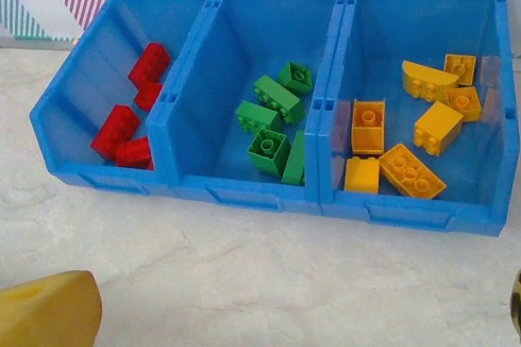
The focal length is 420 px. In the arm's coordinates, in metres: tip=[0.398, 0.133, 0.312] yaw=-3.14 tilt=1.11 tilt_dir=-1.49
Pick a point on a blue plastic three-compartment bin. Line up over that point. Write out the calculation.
Blue plastic three-compartment bin: at (229, 34)
Where the gripper would land: below the picture
Error right in the picture ≈ -0.120 m
Error up in the picture ≈ 0.363 m
Picture right, in the arm's axes = (cos(yaw), sin(yaw)) = (cos(-3.14), sin(-3.14)) = (-1.000, -0.002)
Picture up, in the arm's axes = (-sin(yaw), cos(yaw)) = (0.002, -1.000)
Move = error right · picture right + error up · picture up = -0.120 · (-1.000, -0.002) + 0.363 · (0.002, -1.000) = (0.121, -0.363) m
Target = tip + move = (0.398, 0.133) + (0.121, -0.363) = (0.519, -0.230) m
Length of the move = √(0.121² + (-0.363)²) = 0.383 m
Lined up before moving (within 0.02 m)? 0.383 ≥ 0.02, so no
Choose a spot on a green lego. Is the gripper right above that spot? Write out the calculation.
Green lego: at (268, 151)
Where the gripper would land: below the picture
Error right in the picture ≈ -0.077 m
Error up in the picture ≈ 0.218 m
Picture right, in the arm's axes = (cos(yaw), sin(yaw)) = (cos(-3.14), sin(-3.14)) = (-1.000, -0.002)
Picture up, in the arm's axes = (-sin(yaw), cos(yaw)) = (0.002, -1.000)
Move = error right · picture right + error up · picture up = -0.077 · (-1.000, -0.002) + 0.218 · (0.002, -1.000) = (0.077, -0.218) m
Target = tip + move = (0.398, 0.133) + (0.077, -0.218) = (0.475, -0.085) m
Length of the move = √(0.077² + (-0.218)²) = 0.231 m
Lined up (within 0.02 m)? 0.231 ≥ 0.02, so no
